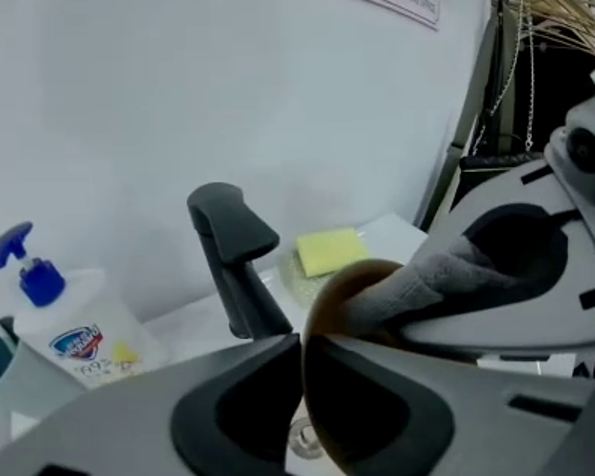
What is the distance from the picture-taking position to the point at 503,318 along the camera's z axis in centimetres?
6.6

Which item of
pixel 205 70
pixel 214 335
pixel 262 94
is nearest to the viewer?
pixel 205 70

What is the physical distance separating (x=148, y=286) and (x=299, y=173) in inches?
9.93

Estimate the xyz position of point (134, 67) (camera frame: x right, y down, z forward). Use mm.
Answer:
(-153, -157, 154)

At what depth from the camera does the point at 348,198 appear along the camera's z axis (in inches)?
14.52

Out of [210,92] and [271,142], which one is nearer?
[210,92]

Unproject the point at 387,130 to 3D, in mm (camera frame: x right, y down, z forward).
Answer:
(150, -178, 338)

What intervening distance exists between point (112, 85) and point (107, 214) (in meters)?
0.133

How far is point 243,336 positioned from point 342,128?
305 mm

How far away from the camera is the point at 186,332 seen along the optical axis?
0.851 feet

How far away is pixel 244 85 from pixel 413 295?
251 mm

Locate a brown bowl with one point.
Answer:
(344, 297)

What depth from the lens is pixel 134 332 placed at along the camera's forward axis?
182 mm

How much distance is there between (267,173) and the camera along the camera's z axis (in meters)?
0.281

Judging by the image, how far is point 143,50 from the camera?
0.149 m

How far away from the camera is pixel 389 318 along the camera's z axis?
4.09 inches

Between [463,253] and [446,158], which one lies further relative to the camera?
[446,158]

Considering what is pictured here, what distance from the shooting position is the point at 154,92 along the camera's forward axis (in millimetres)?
175
